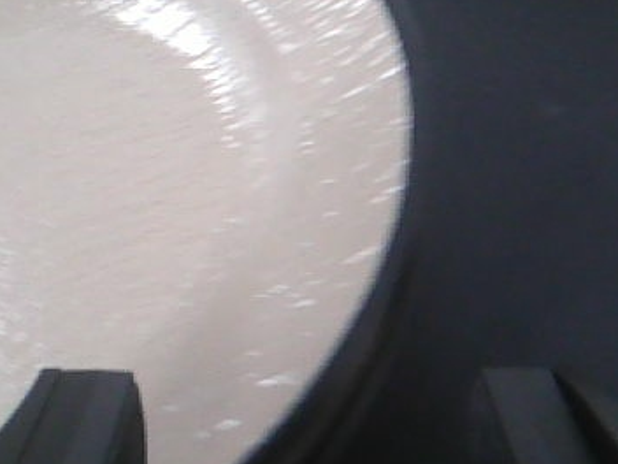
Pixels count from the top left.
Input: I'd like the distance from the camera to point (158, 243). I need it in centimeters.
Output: Approximately 22.8 cm.
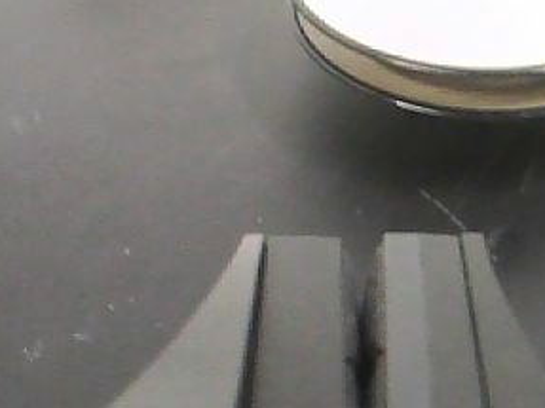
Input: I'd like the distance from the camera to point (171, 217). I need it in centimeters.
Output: Approximately 47.6 cm.
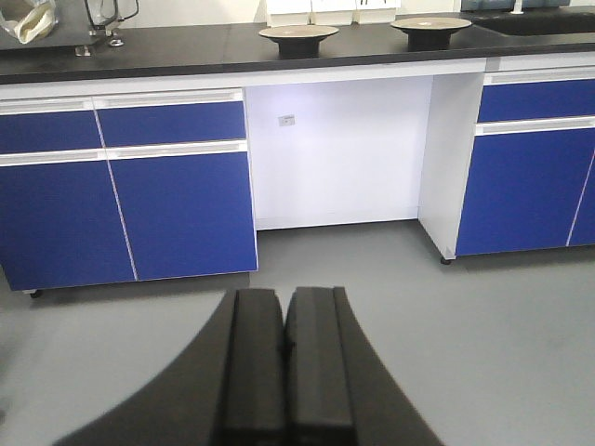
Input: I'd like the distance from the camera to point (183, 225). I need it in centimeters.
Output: Approximately 140.5 cm.
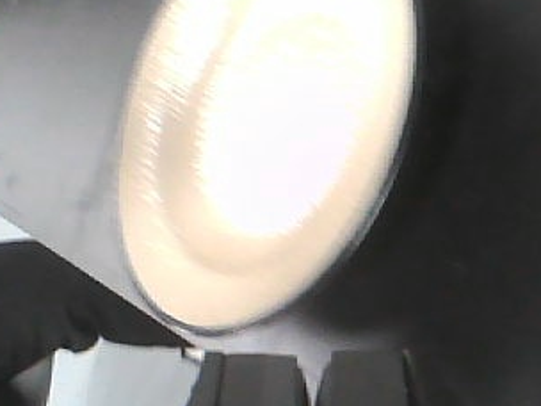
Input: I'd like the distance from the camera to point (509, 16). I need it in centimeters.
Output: Approximately 36.5 cm.
